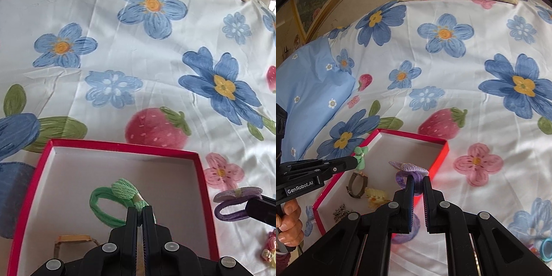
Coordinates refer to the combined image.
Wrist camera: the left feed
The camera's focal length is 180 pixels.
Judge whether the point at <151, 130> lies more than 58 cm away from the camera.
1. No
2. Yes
1
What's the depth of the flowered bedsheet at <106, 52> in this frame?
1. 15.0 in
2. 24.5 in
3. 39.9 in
1
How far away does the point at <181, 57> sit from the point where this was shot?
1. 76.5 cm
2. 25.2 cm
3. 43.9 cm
3
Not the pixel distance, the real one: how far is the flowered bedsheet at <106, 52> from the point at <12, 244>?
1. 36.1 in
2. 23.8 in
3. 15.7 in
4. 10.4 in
3
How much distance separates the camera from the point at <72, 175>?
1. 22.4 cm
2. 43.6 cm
1
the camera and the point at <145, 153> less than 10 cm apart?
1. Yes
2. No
2
